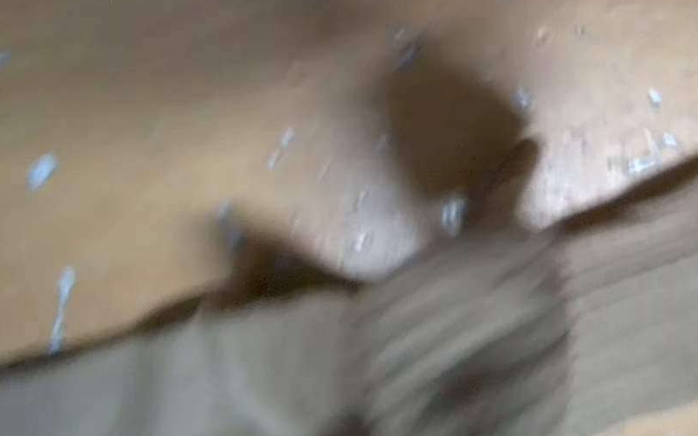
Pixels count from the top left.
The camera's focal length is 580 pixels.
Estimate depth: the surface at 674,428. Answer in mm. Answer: 185 millimetres
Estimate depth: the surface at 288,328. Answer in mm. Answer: 173 millimetres
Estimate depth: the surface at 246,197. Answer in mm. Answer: 154 millimetres
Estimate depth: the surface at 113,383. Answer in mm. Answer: 185 millimetres
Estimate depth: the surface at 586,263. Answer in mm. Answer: 155 millimetres
